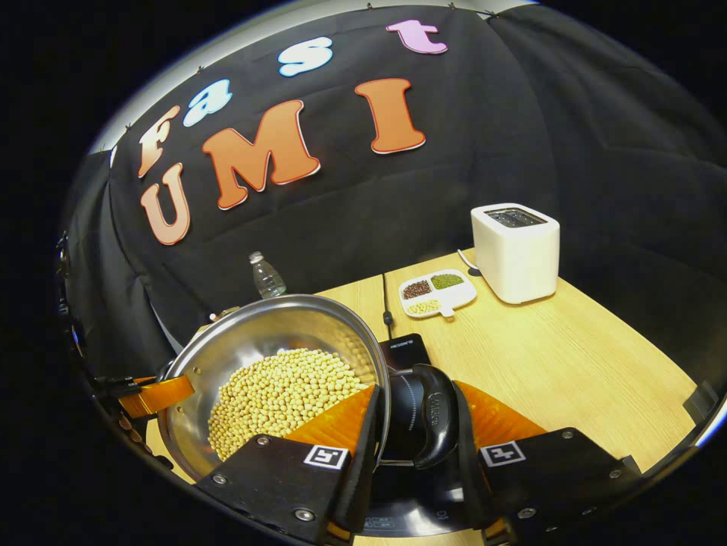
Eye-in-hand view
more remote of point (223, 167) and point (562, 312) = Point (223, 167)
depth reading for the cooktop located at (401, 351) = 0.333 m
farthest of point (310, 286) and point (360, 133) = Point (310, 286)
closer: point (510, 223) or point (513, 110) = Point (510, 223)
